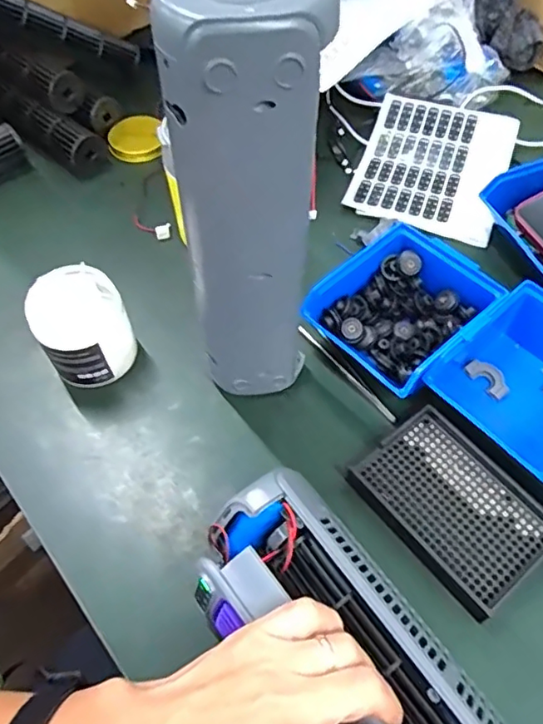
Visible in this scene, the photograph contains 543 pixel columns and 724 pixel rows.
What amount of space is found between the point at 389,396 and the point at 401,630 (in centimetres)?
20.2

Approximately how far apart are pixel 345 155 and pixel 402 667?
54.8 cm

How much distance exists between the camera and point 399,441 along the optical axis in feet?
1.46

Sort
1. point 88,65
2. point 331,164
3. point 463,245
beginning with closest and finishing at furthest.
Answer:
point 463,245
point 331,164
point 88,65

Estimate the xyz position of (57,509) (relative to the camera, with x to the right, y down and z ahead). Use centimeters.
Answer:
(-16.9, 11.6, 44.4)

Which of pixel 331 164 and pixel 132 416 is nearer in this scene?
pixel 132 416

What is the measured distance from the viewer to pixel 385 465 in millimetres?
439

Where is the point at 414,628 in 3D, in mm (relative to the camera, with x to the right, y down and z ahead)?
(84, 156, 331)

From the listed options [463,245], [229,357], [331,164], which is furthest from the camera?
[331,164]

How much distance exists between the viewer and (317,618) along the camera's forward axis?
30.8 cm

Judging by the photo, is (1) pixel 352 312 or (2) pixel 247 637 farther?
(1) pixel 352 312

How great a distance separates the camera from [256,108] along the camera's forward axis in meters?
0.26

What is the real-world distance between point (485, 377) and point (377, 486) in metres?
0.14

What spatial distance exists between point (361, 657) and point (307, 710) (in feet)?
0.13

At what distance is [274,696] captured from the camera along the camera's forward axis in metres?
0.28

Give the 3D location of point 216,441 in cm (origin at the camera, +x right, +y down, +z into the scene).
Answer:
(-4.6, 6.6, 46.9)

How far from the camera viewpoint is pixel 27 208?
0.64m

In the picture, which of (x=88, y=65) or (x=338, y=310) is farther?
(x=88, y=65)

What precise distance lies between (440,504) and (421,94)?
0.53 meters

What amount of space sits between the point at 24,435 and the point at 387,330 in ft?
1.07

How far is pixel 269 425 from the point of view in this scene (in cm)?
49.2

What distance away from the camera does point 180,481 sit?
0.45 m

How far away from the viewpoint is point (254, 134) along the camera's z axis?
0.907 feet
